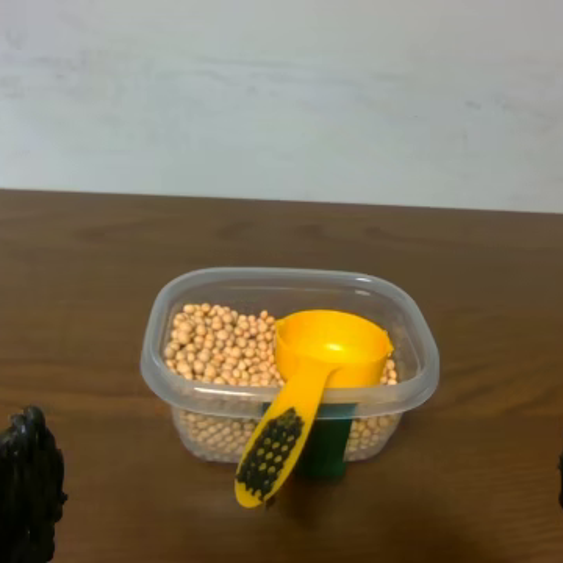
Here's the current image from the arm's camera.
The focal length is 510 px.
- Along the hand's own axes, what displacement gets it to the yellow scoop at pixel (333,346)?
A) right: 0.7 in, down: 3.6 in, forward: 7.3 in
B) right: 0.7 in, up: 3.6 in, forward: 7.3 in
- A)
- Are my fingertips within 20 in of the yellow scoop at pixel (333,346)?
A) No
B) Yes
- B)
